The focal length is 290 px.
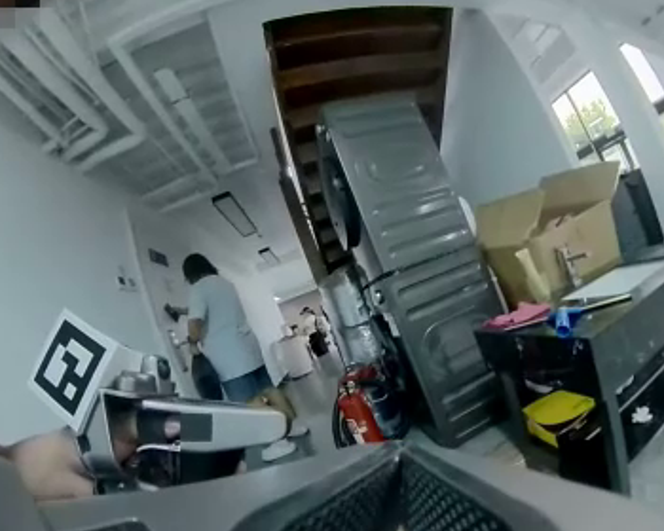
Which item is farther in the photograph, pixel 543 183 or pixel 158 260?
pixel 158 260

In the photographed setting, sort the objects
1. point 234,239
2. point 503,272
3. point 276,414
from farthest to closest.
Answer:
point 234,239
point 503,272
point 276,414

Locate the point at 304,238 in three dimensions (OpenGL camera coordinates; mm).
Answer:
(-273, 272, -2904)

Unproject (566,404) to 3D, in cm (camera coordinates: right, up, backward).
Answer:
(85.9, -51.2, -75.6)

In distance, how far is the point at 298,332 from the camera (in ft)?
15.247

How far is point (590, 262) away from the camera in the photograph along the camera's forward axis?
3.025ft

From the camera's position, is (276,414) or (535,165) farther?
(535,165)

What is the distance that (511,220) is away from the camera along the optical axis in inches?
43.16

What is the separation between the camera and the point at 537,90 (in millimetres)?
1324

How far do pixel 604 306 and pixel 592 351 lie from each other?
212mm

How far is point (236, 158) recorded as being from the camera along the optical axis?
2.598m

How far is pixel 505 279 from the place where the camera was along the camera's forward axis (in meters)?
1.165

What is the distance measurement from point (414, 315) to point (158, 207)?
2608mm

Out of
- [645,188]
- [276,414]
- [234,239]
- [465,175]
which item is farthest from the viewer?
[234,239]

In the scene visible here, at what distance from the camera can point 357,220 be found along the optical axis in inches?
49.06

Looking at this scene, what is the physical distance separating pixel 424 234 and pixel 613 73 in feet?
6.582

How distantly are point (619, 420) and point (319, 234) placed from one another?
2.715 metres

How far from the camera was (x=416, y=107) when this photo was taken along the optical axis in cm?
130.2

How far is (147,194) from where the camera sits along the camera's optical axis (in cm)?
240.6

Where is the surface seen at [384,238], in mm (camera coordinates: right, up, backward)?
(211, 116, -1172)

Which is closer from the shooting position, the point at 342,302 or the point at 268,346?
the point at 342,302

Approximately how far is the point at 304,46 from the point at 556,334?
2019 millimetres

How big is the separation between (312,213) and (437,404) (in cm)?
204.8
